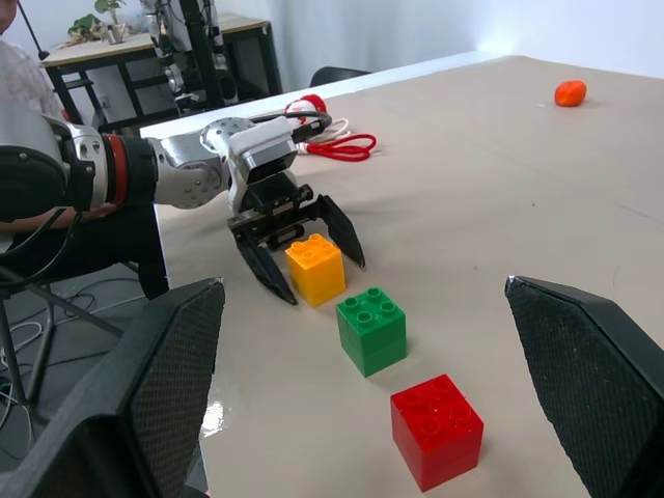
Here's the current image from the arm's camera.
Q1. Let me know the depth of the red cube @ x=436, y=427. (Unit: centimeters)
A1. 17.5 cm.

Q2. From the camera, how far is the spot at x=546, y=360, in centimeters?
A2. 8.4 cm.

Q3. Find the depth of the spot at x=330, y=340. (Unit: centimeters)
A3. 27.5 cm.

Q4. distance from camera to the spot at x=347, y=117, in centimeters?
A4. 65.4 cm.

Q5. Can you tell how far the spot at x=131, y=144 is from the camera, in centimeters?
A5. 34.5 cm.

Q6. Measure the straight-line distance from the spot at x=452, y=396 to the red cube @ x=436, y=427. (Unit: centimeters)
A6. 1.8 cm.

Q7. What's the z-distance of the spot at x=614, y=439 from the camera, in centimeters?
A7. 6.5 cm.

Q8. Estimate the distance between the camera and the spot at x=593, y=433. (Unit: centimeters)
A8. 7.0 cm.

